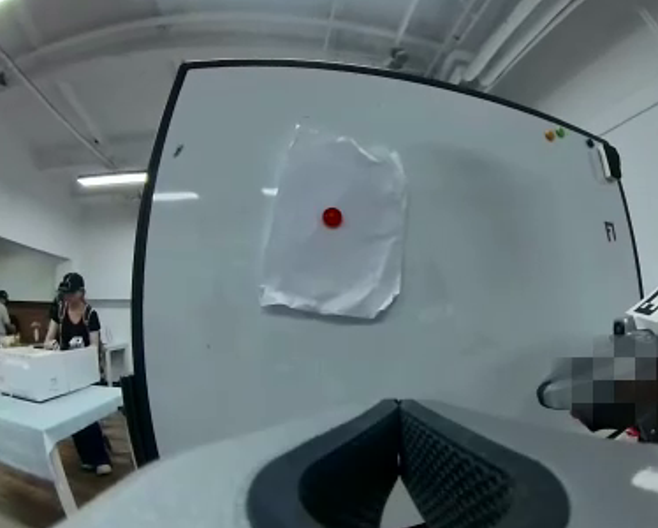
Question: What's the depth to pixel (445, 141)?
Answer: 46.4 centimeters.

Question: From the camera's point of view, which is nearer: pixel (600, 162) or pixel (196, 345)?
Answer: Pixel (196, 345).

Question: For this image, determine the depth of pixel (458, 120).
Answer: 47.8 centimeters.

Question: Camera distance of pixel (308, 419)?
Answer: 36.6 centimeters.

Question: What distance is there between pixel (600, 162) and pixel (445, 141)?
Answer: 56.2 centimeters.

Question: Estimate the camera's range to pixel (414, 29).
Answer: 175.2 centimeters.

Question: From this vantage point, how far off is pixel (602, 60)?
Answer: 82.2 centimeters.

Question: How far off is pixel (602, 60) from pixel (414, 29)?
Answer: 150.0 centimeters.

